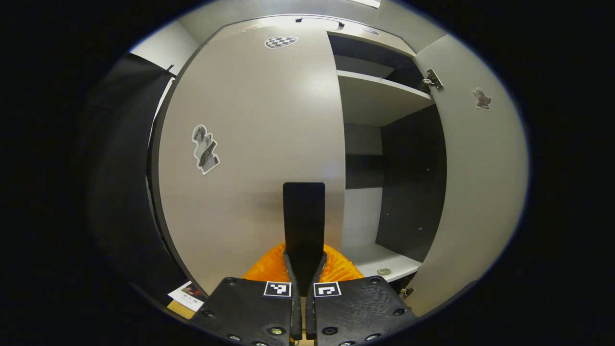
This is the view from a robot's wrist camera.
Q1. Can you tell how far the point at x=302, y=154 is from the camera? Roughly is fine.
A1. Relative to the camera, the point at x=302, y=154 sits at a depth of 160 millimetres.

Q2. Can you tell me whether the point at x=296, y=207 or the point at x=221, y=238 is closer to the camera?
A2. Between the point at x=296, y=207 and the point at x=221, y=238, the one more in the foreground is the point at x=296, y=207.

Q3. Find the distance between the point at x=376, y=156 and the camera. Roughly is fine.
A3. Along the camera's viewing axis, the point at x=376, y=156 is 462 millimetres out.

